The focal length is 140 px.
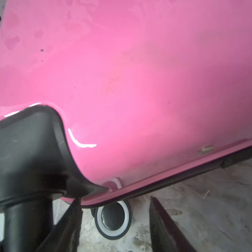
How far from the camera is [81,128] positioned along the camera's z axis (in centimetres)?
7.9

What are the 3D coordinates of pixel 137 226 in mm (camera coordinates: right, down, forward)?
(18, 154, 235)

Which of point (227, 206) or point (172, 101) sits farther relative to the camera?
point (227, 206)

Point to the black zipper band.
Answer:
(178, 180)

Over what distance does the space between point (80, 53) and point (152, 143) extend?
6.9 centimetres

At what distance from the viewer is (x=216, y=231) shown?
222 millimetres

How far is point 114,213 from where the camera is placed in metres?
0.235

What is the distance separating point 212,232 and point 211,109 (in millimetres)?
223

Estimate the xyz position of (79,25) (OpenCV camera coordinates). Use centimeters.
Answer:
(-3.2, -6.4, 9.4)

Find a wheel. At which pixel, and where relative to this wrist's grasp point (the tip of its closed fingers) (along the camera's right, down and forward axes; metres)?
[112, 219], offset (-0.016, 0.094, 0.137)

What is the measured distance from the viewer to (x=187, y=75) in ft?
0.273

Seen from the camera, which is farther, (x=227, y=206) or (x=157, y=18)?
(x=227, y=206)

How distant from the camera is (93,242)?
23.5 centimetres

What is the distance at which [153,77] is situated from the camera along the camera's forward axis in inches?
3.26

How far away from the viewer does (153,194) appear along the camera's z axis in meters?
0.248

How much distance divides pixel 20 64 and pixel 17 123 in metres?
0.041

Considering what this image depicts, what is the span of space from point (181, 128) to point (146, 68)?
3.9 cm

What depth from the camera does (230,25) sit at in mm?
86
